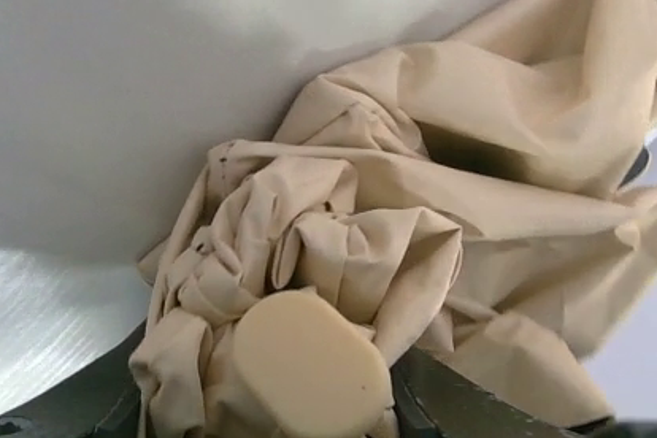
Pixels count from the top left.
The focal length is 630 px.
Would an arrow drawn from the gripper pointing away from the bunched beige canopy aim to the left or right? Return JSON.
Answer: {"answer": "left"}
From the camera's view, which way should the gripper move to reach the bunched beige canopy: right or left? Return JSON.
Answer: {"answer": "right"}
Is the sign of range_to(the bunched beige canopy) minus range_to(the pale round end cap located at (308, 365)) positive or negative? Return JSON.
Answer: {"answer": "positive"}
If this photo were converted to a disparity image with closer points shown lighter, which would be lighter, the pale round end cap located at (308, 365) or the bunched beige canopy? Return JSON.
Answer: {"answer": "the pale round end cap"}
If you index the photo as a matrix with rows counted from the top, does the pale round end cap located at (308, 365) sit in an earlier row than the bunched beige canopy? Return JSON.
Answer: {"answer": "no"}
